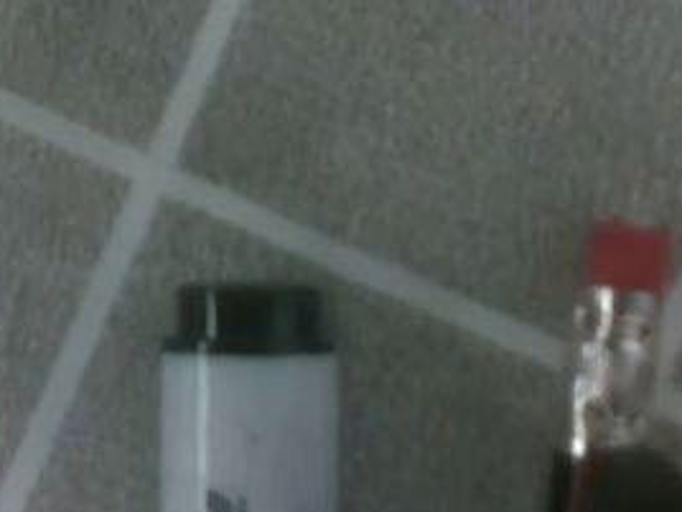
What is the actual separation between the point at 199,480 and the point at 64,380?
0.022 m

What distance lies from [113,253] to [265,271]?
0.049 ft

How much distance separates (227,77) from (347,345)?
0.028m

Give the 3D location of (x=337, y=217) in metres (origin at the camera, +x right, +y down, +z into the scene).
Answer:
(0.000, -0.004, 0.144)

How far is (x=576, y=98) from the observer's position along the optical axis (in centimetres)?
14.2

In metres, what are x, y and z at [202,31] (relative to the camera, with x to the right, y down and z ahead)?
(-0.013, -0.021, 0.145)

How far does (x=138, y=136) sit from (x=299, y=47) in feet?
0.057

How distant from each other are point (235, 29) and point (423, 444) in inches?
1.68

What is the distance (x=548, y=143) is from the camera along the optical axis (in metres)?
0.142

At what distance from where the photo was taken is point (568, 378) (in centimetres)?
14.2

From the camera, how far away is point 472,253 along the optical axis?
14.3 centimetres

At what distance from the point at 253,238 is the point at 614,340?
0.034 meters

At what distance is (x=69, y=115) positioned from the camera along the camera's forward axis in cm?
14.6

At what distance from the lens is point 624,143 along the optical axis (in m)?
0.141

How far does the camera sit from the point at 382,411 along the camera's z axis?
5.66 inches

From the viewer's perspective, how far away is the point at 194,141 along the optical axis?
0.145 metres

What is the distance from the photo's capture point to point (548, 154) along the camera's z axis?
0.466 ft

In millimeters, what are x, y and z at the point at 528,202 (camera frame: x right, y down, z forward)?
(17, -5, 142)
